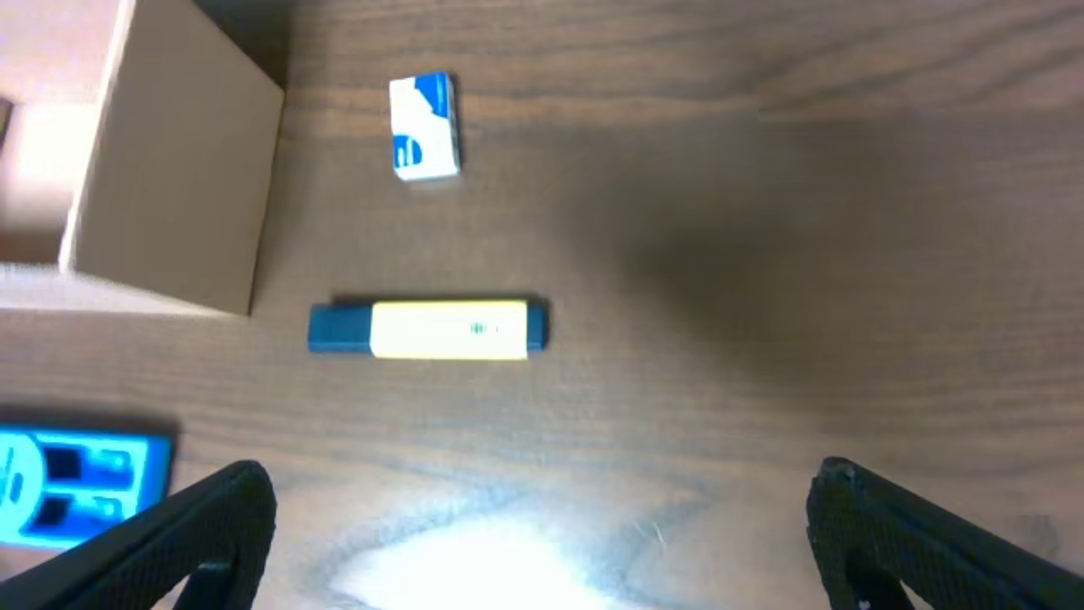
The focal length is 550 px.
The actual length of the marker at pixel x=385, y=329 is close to 0.116 m.
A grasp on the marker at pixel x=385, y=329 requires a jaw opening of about 0.026 m.
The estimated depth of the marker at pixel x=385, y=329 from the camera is 0.262 m.
